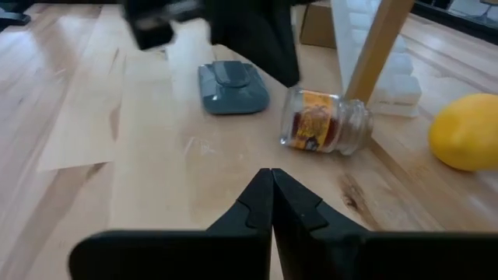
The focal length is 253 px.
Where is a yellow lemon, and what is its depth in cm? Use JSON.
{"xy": [466, 132], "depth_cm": 16.0}
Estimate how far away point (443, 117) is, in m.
0.176
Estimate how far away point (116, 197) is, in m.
0.146
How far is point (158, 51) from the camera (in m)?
0.300
